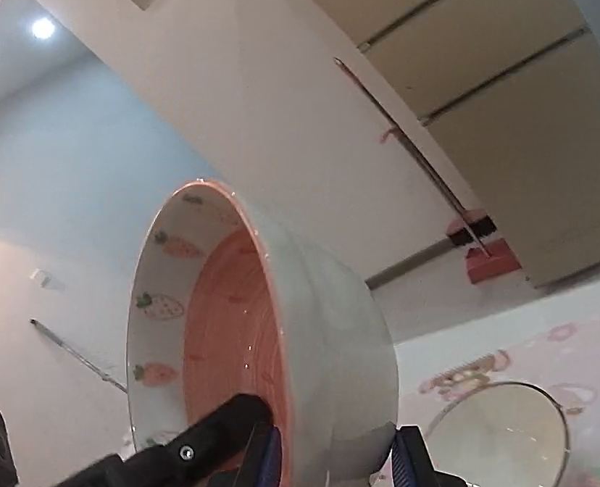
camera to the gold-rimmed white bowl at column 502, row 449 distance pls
0.8 feet
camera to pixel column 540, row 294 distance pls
4.2 feet
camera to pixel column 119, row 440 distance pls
7.1 feet
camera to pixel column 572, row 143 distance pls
3.2 feet
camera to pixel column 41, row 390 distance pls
6.5 feet
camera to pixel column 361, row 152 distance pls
5.5 feet
